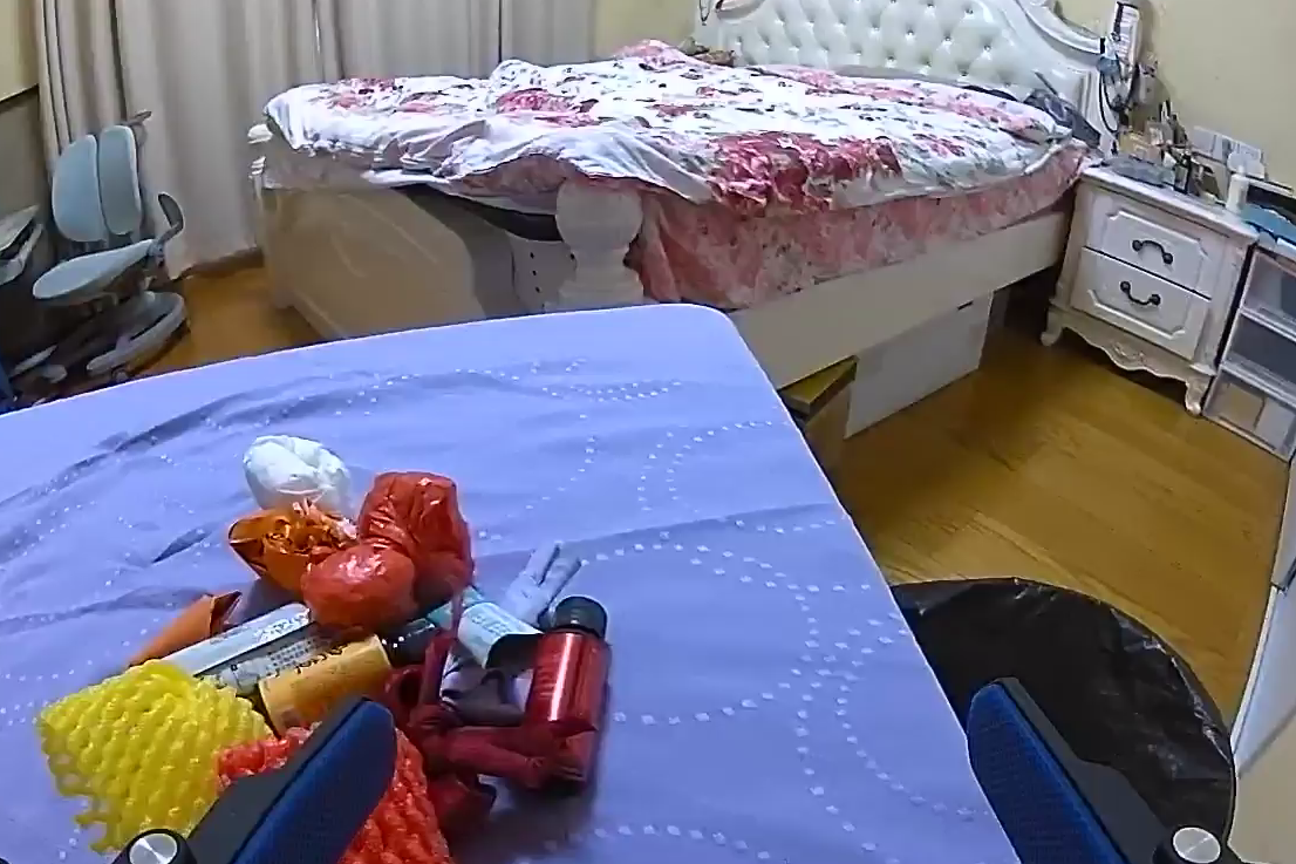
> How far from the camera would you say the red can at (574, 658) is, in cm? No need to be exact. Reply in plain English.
Estimated at 23 cm.
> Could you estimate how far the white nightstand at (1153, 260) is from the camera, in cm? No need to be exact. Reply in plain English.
That's 155 cm.
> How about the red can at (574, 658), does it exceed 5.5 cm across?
nope
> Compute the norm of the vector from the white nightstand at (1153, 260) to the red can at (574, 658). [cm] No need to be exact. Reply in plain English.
Close to 200 cm.
